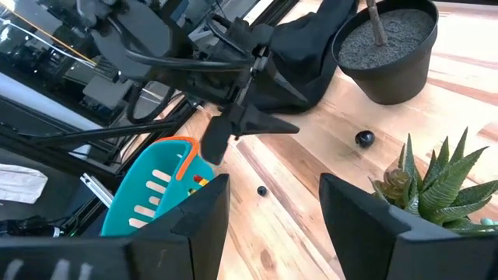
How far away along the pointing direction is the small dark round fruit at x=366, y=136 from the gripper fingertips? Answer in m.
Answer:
Roughly 0.22 m
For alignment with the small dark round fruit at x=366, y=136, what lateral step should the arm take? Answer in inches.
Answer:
Right by 6 in
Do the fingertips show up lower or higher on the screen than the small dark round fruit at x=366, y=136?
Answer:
Lower
